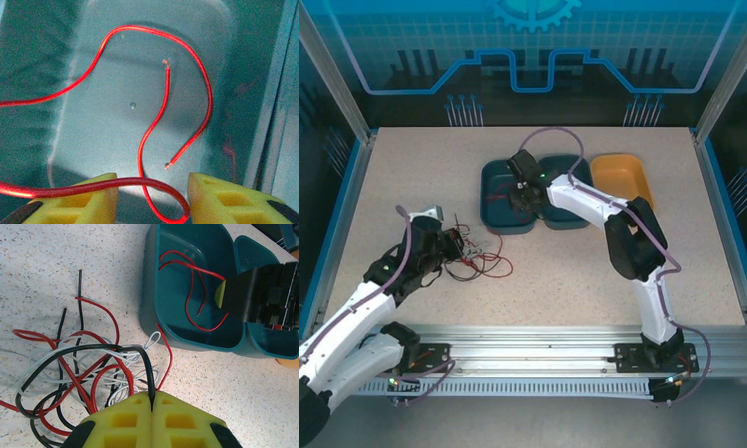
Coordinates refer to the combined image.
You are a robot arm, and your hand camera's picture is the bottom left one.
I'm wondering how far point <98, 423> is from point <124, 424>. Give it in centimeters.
1.4

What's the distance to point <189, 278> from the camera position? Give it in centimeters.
34.2

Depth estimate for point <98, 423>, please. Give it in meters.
0.062

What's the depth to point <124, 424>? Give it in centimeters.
7.2

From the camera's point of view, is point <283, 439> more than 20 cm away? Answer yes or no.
Yes.

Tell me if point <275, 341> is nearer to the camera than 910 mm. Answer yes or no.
Yes.

